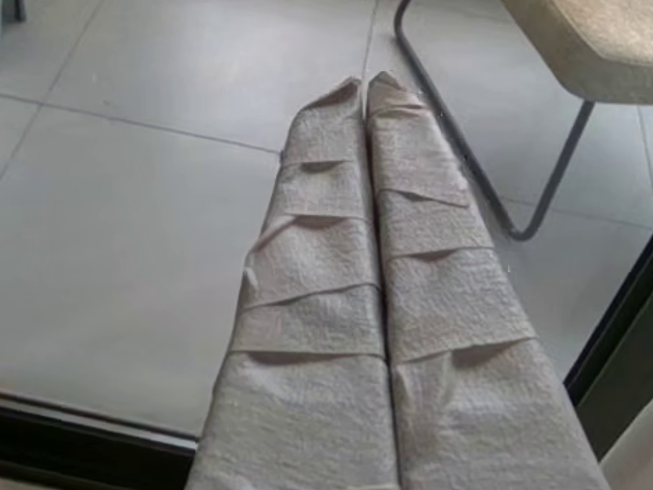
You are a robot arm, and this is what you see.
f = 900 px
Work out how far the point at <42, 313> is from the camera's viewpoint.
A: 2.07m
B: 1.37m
B
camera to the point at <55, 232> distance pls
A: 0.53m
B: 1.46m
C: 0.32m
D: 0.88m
B
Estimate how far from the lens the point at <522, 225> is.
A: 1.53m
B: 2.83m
A
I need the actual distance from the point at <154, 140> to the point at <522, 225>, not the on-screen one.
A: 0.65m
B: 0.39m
A
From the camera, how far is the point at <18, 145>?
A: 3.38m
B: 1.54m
B
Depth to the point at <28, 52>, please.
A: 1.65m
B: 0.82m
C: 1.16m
A
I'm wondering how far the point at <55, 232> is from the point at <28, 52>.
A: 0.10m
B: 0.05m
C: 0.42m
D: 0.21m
C
